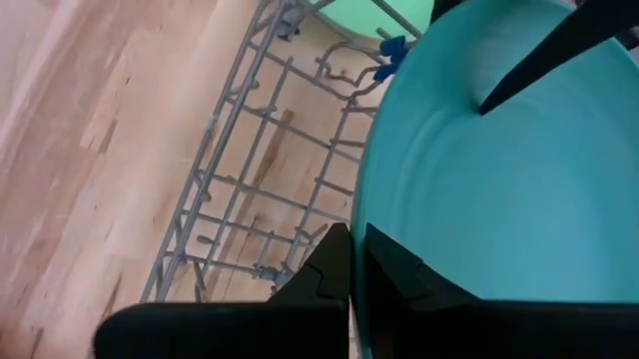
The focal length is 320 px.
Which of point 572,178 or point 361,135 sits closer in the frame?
point 572,178

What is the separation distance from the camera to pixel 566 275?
16.5 cm

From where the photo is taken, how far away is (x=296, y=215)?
1.063 feet

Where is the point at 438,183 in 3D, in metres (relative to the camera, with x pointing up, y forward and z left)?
(-0.001, 0.145, -0.053)

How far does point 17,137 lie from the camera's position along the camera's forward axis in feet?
0.738

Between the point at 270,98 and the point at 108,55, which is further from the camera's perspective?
the point at 270,98

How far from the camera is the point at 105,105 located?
0.243 m

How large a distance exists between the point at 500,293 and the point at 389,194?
7.9cm

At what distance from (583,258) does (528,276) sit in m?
0.036

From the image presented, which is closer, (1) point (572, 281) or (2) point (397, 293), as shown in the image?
(2) point (397, 293)

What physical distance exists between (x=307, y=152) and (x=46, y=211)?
0.701 feet

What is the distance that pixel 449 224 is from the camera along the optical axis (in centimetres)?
14.7

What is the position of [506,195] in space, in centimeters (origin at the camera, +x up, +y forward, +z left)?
(-0.7, 15.8, -9.1)

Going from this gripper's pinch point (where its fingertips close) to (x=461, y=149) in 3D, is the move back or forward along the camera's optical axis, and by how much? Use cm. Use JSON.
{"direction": "forward", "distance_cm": 4.0}

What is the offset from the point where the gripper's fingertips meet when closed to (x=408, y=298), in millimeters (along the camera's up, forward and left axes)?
(-3, -49, -6)

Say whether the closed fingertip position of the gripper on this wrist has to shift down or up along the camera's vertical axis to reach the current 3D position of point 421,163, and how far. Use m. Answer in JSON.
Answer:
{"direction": "up", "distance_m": 0.027}

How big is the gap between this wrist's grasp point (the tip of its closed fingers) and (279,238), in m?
0.221

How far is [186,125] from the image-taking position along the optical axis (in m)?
0.268

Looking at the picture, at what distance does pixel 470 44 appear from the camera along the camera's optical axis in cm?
13.6

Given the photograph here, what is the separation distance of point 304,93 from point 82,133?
0.182 meters

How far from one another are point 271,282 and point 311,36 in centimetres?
24.3

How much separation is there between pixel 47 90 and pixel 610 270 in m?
0.370

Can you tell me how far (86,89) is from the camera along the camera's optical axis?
0.236 m

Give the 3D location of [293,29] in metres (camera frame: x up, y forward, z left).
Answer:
(0.138, 0.291, 0.026)

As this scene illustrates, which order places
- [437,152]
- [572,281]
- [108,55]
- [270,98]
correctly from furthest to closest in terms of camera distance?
1. [270,98]
2. [108,55]
3. [572,281]
4. [437,152]

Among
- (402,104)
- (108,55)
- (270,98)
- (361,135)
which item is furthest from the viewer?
(361,135)

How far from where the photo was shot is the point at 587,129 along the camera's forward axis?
164 mm
